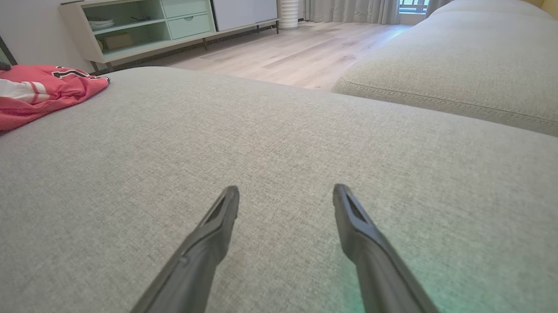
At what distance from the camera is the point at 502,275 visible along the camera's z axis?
0.09 m

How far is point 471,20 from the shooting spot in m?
0.75

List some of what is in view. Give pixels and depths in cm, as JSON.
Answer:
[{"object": "garment", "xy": [22, 99], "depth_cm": 27.6}, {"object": "low pale-green cabinet", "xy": [159, 18], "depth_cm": 186.0}]

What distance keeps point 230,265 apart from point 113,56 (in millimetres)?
2080

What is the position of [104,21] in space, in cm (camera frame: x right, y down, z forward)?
(-122.9, -95.4, 166.5)

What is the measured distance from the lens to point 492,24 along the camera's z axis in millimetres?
661

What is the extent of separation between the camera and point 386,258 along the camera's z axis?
6.5 centimetres

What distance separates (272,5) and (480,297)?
3147mm

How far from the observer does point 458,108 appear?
346mm

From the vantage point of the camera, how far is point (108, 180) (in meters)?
0.16

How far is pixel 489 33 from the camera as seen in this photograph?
1.837 ft

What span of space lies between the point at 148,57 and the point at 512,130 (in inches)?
99.25

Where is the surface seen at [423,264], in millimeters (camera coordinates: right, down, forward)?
(62, 46, 94)

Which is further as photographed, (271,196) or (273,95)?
(273,95)

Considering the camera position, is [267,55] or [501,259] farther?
[267,55]

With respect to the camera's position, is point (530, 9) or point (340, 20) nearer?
point (530, 9)

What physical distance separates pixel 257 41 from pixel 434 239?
2.84 meters

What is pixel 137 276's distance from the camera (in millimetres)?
100
